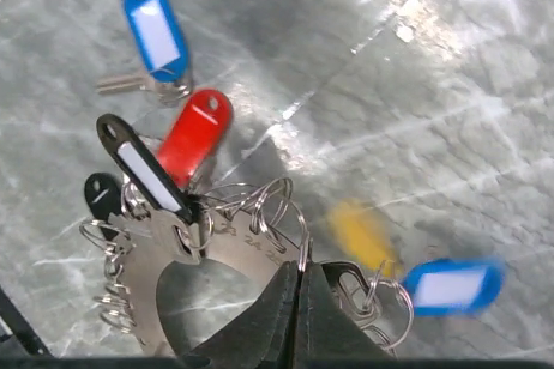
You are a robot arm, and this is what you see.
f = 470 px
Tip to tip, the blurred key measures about 3.7 cm.
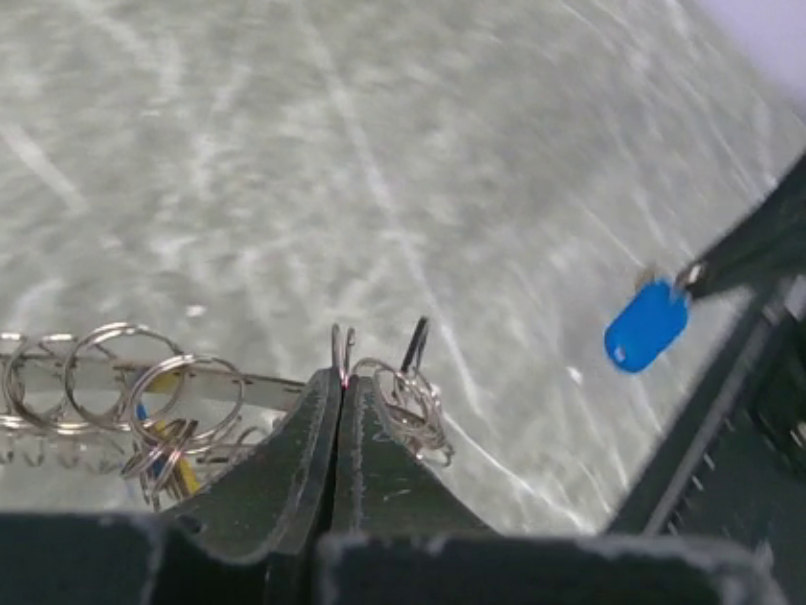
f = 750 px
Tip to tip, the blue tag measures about 3.5 cm.
